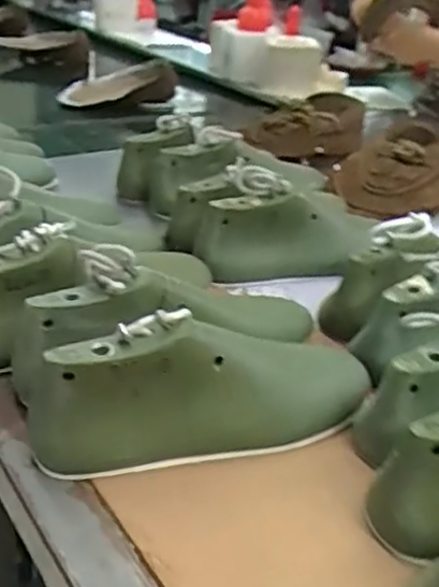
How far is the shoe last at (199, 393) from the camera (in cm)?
45.9
